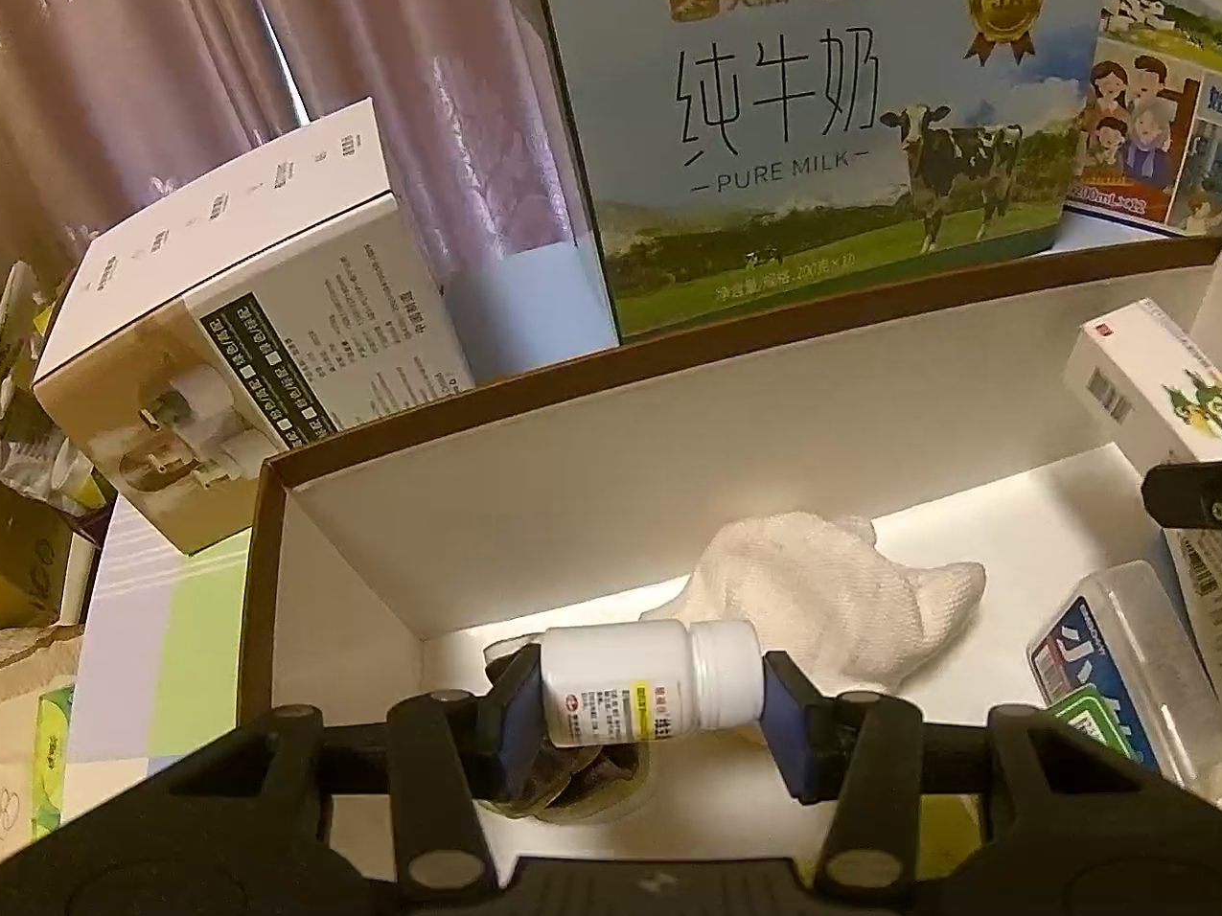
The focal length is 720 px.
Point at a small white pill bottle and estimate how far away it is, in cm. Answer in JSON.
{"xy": [614, 680], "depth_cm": 14.1}
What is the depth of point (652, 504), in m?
0.23
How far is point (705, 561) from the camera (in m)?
0.24
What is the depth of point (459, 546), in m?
0.23
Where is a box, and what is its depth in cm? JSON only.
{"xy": [268, 309], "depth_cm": 24.4}
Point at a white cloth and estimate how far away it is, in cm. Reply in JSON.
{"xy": [859, 620], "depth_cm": 20.5}
